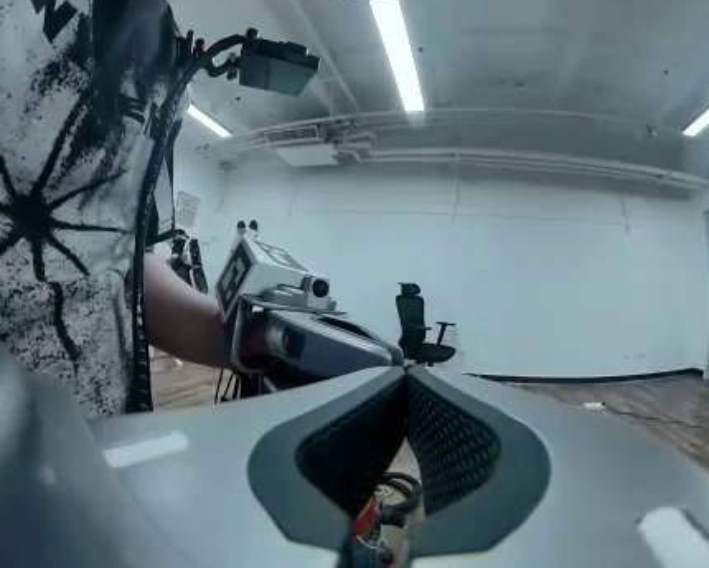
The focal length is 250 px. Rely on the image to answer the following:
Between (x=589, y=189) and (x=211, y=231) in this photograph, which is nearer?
(x=589, y=189)

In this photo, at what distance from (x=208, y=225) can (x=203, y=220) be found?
0.156 meters

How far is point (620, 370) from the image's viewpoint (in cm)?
214.3

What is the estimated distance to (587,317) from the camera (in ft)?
7.811

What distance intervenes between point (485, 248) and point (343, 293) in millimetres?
2139

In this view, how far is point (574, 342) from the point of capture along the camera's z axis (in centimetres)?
245.4

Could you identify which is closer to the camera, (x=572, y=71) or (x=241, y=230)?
(x=572, y=71)

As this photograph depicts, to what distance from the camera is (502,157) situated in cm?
243.1

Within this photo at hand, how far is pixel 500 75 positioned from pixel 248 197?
4781 mm

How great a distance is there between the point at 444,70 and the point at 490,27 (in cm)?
80.3

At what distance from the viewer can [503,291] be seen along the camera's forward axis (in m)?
2.862

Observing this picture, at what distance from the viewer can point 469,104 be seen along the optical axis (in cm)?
271.1

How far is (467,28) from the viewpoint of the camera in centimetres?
160.4

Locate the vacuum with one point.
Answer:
(371, 514)

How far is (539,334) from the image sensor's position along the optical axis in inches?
104.50

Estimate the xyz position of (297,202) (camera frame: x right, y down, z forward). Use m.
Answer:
(-1.022, -1.388, 4.223)

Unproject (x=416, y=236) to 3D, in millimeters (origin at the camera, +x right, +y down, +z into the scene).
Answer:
(859, -657, 3365)
